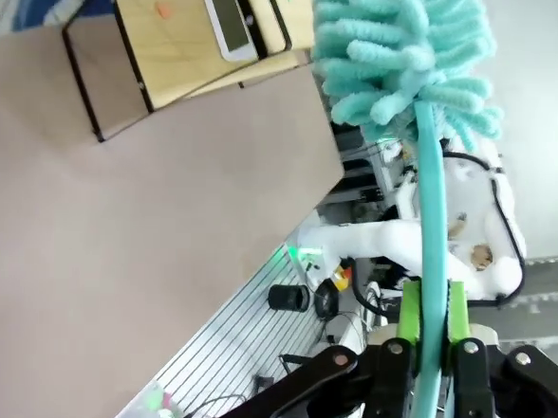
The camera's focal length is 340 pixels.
Distance of point (x=338, y=65) relative to point (x=149, y=332)?
[a] 116.5 centimeters
[b] 53.0 centimeters
[c] 256.3 centimeters
[d] 563.7 centimeters
=> b
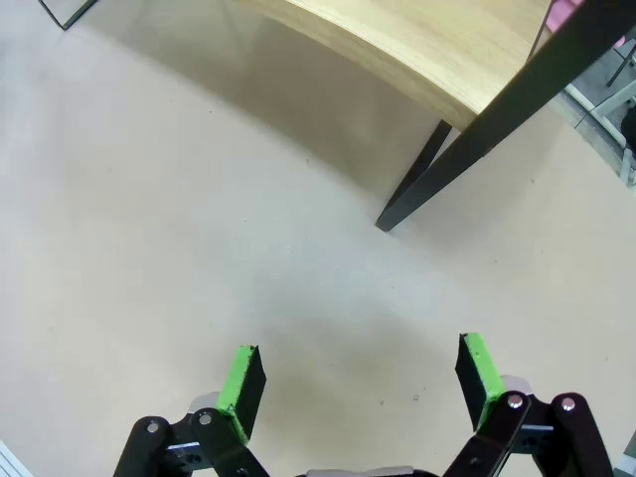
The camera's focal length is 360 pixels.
Distance of point (x=406, y=115) relative to point (x=267, y=72)?
[a] 10.6 centimeters
[b] 20.2 centimeters
[c] 2.9 centimeters
[d] 5.5 centimeters
=> a
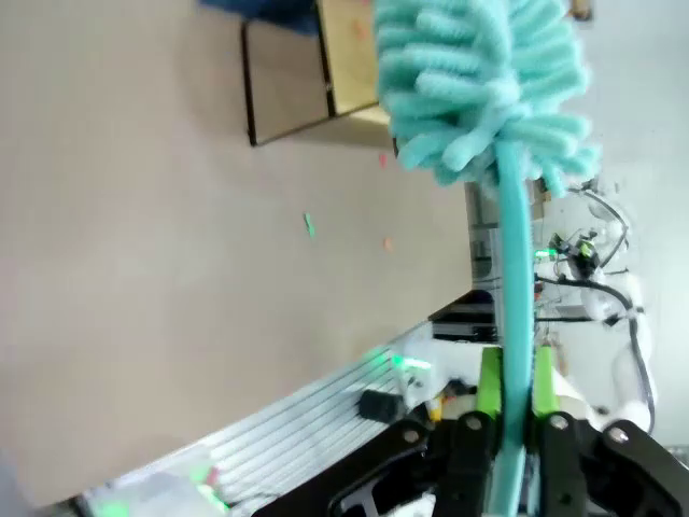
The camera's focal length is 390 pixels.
Distance of point (x=669, y=331) relative to point (x=127, y=408)?
[a] 377.8 centimeters
[b] 784.2 centimeters
=> a
